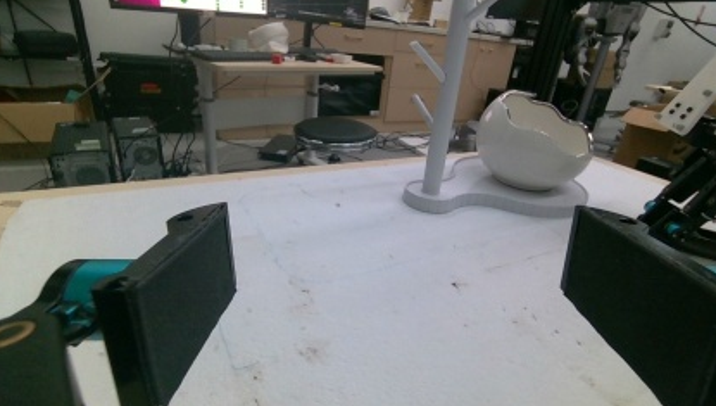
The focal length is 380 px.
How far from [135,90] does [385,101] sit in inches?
71.44

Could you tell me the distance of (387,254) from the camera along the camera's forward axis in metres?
0.328

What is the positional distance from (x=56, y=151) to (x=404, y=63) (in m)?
2.476

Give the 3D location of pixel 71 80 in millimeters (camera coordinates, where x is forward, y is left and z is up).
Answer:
(2506, 1923, 823)

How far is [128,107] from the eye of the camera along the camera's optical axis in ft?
8.010

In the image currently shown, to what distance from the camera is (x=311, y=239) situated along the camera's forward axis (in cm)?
33.8

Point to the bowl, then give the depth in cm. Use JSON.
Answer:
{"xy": [532, 151], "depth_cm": 40.9}

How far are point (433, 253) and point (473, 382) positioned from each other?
0.137 meters

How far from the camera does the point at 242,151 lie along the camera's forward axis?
2325 mm

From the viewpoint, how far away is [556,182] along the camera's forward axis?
424 millimetres

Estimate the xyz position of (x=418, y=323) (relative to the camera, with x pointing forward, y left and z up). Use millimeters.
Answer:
(253, -41, -82)

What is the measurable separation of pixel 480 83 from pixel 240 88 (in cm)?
226.5

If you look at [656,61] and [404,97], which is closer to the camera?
[404,97]

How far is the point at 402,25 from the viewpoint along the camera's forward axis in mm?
2893

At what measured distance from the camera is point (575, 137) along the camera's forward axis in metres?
0.470

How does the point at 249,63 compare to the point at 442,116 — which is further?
the point at 249,63

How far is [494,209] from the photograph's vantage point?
43.8cm

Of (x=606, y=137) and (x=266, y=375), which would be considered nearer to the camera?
(x=266, y=375)
